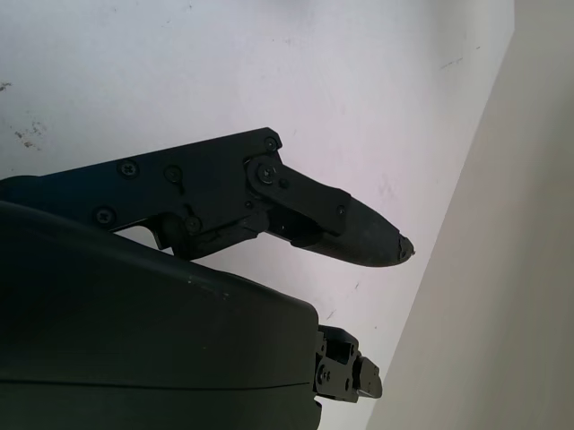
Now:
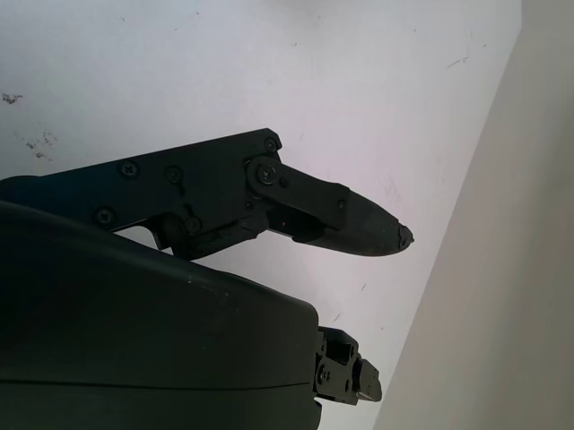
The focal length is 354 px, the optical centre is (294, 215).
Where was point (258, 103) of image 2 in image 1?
[253, 98]
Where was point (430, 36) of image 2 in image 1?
[425, 36]
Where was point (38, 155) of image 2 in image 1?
[26, 144]
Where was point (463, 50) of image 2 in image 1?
[457, 51]
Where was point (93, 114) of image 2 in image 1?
[85, 104]
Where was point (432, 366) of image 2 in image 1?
[427, 367]
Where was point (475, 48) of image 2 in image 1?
[469, 50]
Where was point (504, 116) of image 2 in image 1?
[498, 118]
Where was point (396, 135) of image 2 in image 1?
[391, 134]
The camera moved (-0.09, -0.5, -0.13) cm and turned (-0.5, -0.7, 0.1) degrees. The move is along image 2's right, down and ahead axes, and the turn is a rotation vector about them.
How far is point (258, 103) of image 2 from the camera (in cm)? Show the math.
Same point in image 1: (253, 98)
Lens distortion: small
Corrected for the turn = (253, 98) rotated by (0.5, 0.7, -0.1) degrees = (257, 95)
Parallax in y = 95 - 103 = -8 px, too small to triangulate
Depth by eye ≈ 23.3 cm
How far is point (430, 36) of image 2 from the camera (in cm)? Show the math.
Same point in image 1: (425, 36)
Lens distortion: small
Corrected for the turn = (425, 36) rotated by (0.5, 0.7, -0.1) degrees = (430, 31)
Parallax in y = 31 - 36 = -5 px, too small to triangulate
Depth by eye ≈ 41.2 cm
